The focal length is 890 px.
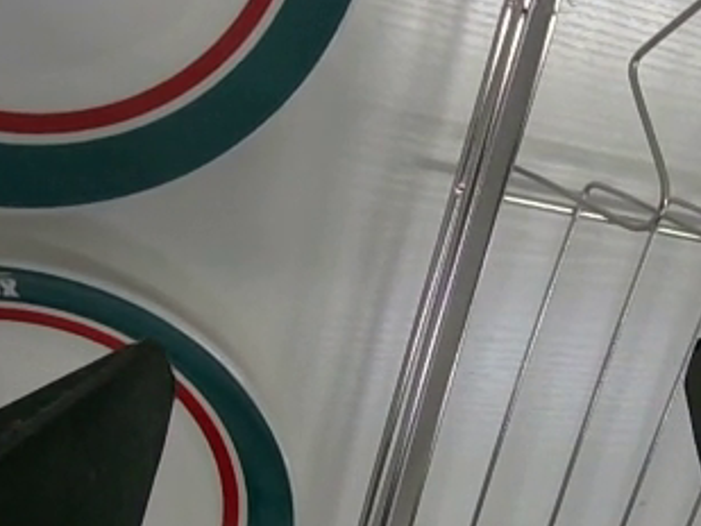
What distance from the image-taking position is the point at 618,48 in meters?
0.289

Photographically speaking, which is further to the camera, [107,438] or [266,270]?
[266,270]

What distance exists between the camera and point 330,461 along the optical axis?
0.336 meters

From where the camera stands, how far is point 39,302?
28.9 centimetres

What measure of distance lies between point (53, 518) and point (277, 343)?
0.206 metres

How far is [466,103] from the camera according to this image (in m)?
0.292

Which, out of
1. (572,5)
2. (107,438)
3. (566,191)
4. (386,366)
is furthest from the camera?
(386,366)

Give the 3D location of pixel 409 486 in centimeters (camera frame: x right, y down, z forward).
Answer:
(1.5, 5.5, 21.8)

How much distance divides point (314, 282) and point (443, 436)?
0.081 meters

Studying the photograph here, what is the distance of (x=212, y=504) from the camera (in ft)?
1.078

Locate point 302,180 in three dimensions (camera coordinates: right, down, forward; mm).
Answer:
(-15, -27, 296)

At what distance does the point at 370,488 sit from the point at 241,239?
0.358 ft

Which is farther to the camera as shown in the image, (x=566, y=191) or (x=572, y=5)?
(x=566, y=191)

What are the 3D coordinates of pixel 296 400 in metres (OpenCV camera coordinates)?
(-0.019, 0.049, 0.325)

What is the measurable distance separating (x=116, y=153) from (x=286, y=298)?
75 mm

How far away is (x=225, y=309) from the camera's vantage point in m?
0.309

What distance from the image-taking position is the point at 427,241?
308 mm

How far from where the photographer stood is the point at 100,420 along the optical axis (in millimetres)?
125

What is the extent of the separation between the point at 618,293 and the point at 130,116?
18.0cm

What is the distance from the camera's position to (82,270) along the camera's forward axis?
0.982 ft

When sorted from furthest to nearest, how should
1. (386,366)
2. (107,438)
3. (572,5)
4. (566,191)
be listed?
1. (386,366)
2. (566,191)
3. (572,5)
4. (107,438)

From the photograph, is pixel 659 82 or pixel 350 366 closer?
pixel 659 82

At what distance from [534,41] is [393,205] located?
0.127 metres
